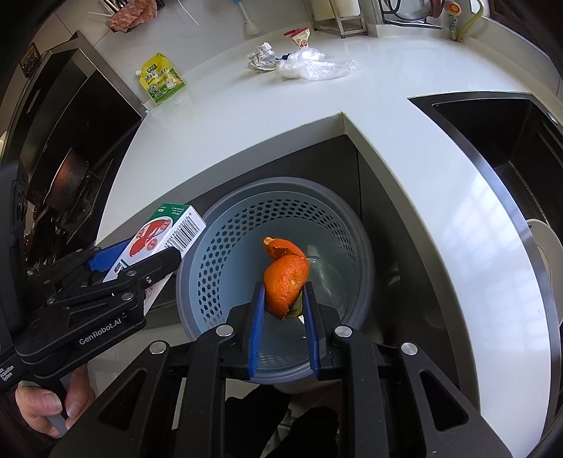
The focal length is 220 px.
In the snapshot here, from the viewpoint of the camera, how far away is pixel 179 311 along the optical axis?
0.266m

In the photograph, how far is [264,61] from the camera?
32.9 cm

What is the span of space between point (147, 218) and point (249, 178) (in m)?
0.178

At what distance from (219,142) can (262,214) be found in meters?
0.138

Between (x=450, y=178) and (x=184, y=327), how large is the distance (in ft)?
1.141

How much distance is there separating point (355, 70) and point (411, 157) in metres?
0.223

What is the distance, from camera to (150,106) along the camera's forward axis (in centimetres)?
57.0

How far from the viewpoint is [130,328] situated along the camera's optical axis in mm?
83

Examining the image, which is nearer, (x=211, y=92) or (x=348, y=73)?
(x=348, y=73)

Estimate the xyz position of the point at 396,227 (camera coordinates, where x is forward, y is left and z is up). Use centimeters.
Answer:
(23.8, -14.0, 1.6)

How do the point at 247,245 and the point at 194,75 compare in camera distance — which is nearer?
the point at 247,245

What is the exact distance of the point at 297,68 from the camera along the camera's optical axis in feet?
0.872

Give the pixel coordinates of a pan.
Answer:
(68, 176)

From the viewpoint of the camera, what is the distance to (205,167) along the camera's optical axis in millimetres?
257

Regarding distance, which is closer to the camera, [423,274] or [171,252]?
[171,252]

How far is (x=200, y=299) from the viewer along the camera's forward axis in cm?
30.6

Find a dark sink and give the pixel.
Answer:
(510,141)

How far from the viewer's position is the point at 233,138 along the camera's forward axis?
0.865ft

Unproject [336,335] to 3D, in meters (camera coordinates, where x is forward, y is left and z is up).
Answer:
(0.073, -0.020, -0.035)

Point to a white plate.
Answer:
(545, 253)
